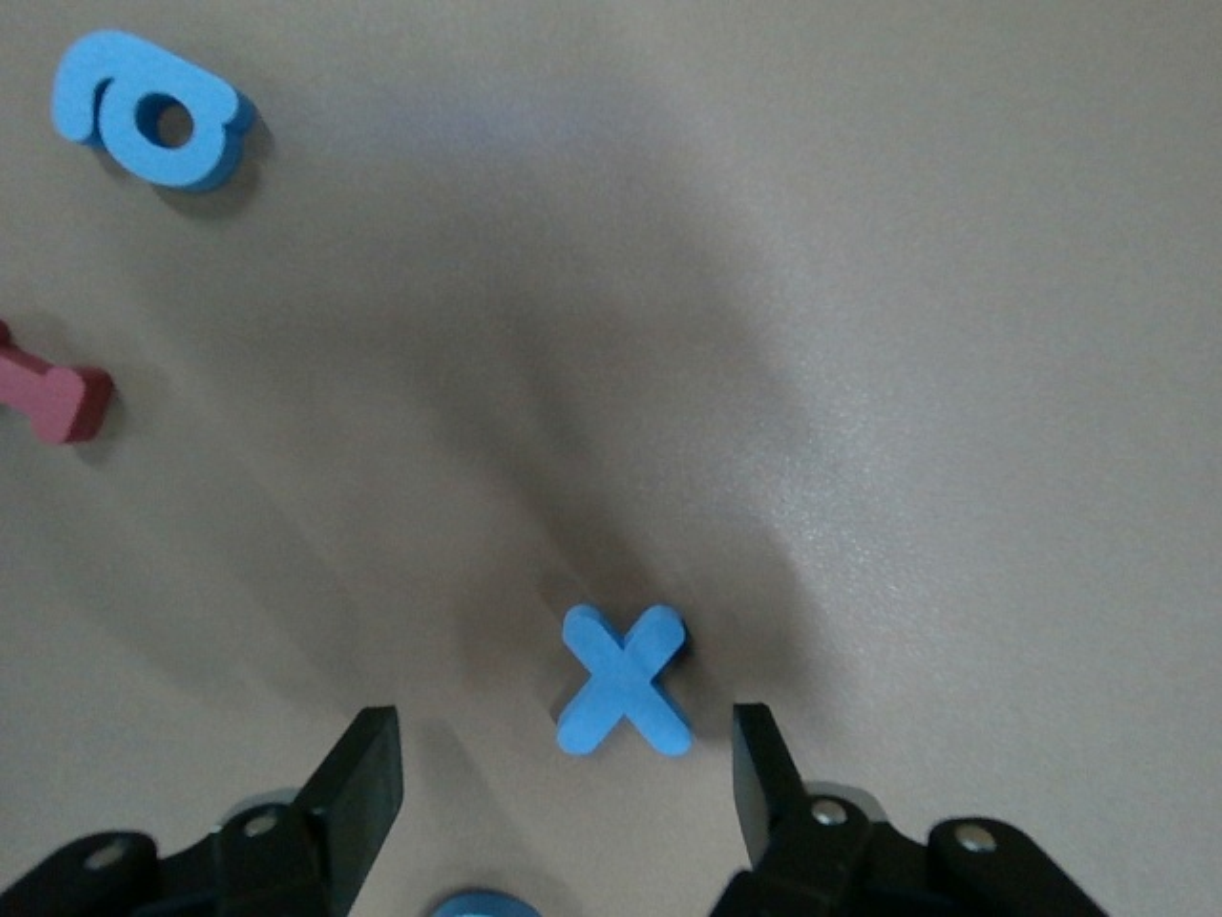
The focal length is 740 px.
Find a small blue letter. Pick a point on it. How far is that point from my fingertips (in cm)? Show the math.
Where the fingertips would meet: at (566, 730), depth ≈ 16.4 cm
Small blue letter: at (117, 81), depth ≈ 13.9 cm
Forward = object depth - fingertip depth = 13.9 - 16.4 = -2.5 cm
Right of the fingertips ≈ -8.4 cm
Down from the fingertips ≈ -13.2 cm
Distance = sqrt(forward^2 + right^2 + down^2) = sqrt((-2.5)^2 + (-8.4)^2 + (-13.2)^2) = 15.8 cm
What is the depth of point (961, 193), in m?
0.145
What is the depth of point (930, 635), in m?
0.157
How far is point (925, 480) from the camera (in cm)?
15.3
